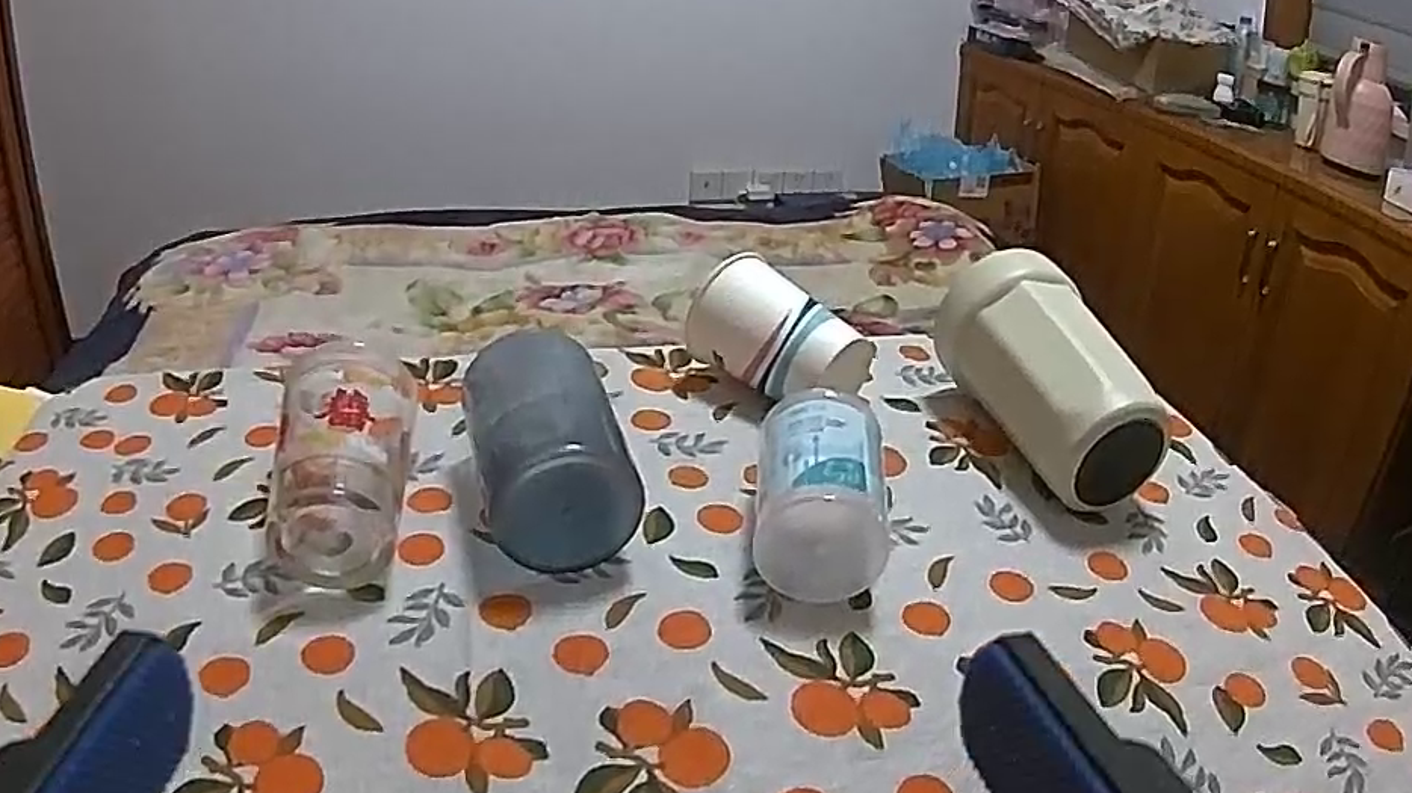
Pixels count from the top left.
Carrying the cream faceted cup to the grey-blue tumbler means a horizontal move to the left in the frame.
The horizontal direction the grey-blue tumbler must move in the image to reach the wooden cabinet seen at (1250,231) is right.
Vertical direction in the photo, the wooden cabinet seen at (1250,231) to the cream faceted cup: down.
